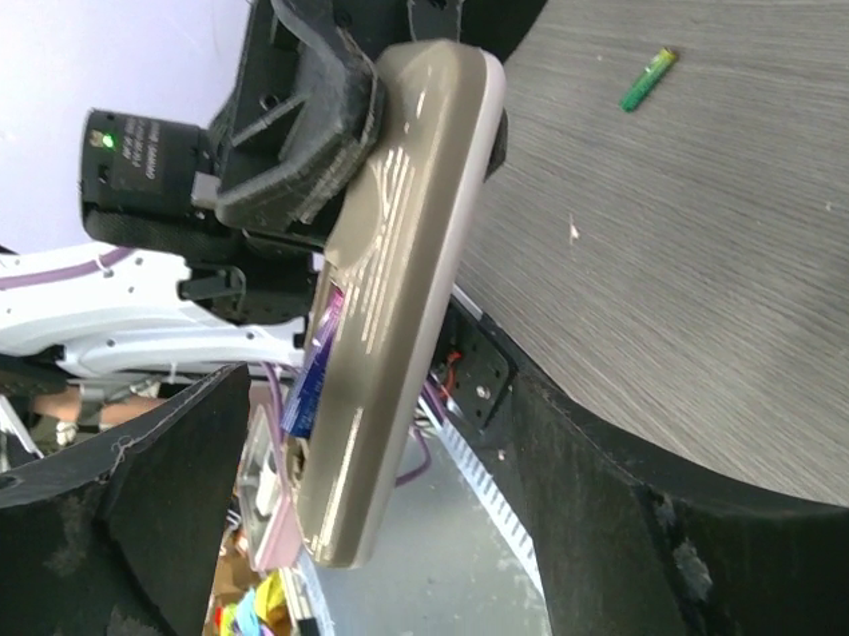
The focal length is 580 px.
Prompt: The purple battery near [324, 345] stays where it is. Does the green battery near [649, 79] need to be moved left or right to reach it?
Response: left

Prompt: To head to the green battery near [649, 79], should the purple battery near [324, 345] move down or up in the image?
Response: up

